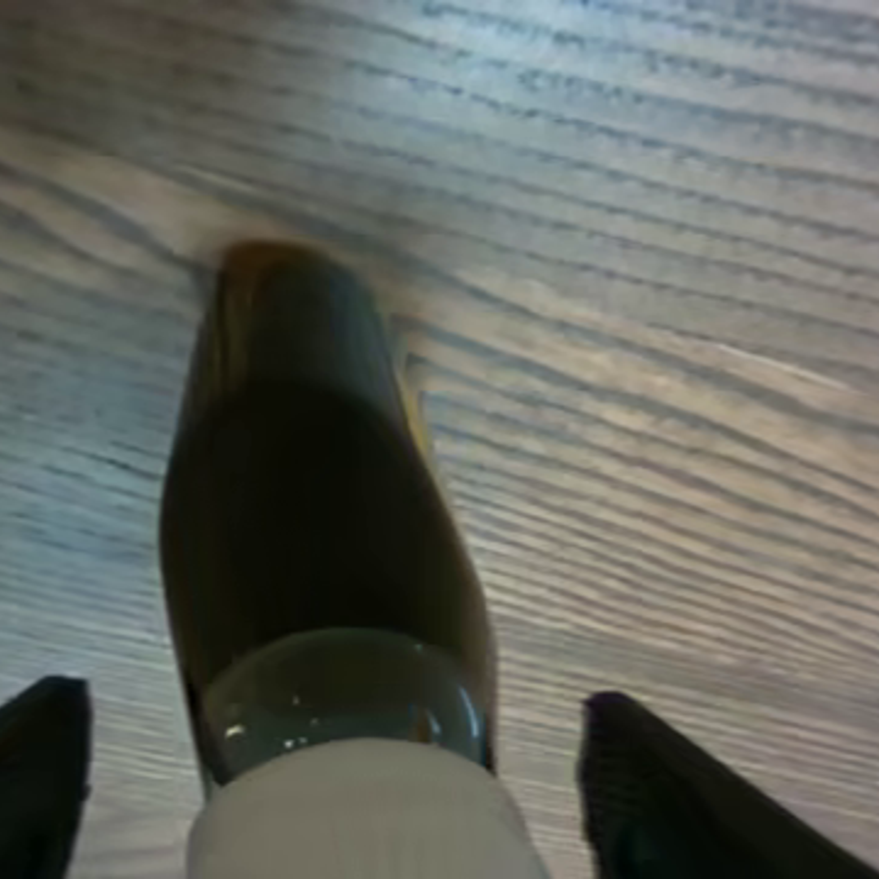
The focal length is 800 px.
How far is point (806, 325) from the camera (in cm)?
14.5
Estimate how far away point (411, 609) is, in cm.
7.3
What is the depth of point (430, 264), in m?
0.135
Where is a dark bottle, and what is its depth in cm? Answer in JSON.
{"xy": [325, 611], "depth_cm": 7.1}
